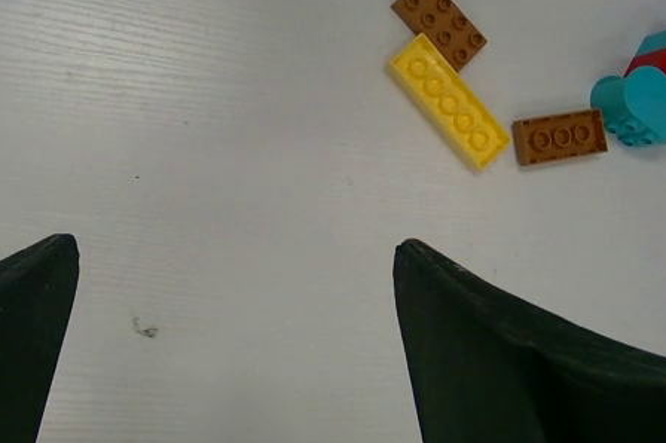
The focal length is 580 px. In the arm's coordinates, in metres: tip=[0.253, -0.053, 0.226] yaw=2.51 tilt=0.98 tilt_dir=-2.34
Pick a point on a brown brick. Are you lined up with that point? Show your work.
Brown brick: at (428, 11)
Spot straight below the gripper: (176, 238)
Gap right in the picture ≈ 0.162 m
Gap up in the picture ≈ 0.151 m
Picture right, in the arm's axes = (cos(yaw), sin(yaw)) = (cos(2.51), sin(2.51)) = (-0.807, 0.590)
Picture up, in the arm's axes = (-sin(yaw), cos(yaw)) = (-0.590, -0.807)
Move = gap right × picture right + gap up × picture up = 0.162 × (-0.807, 0.590) + 0.151 × (-0.590, -0.807) = (-0.220, -0.026) m
Goal = tip + move = (0.253, -0.053) + (-0.220, -0.026) = (0.033, -0.079) m
Distance to move = √((-0.220)² + (-0.026)²) = 0.222 m
Lined up (within 0.02 m)? 0.222 ≥ 0.02, so no
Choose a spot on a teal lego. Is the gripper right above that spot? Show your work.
Teal lego: at (647, 107)
Spot straight below the gripper: (176, 238)
Gap right in the picture ≈ 0.308 m
Gap up in the picture ≈ 0.088 m
Picture right, in the arm's axes = (cos(yaw), sin(yaw)) = (cos(2.51), sin(2.51)) = (-0.807, 0.590)
Picture up, in the arm's axes = (-sin(yaw), cos(yaw)) = (-0.590, -0.807)
Move = gap right × picture right + gap up × picture up = 0.308 × (-0.807, 0.590) + 0.088 × (-0.590, -0.807) = (-0.300, 0.111) m
Goal = tip + move = (0.253, -0.053) + (-0.300, 0.111) = (-0.047, 0.058) m
Distance to move = √((-0.300)² + 0.111²) = 0.320 m
Lined up (within 0.02 m)? 0.320 ≥ 0.02, so no
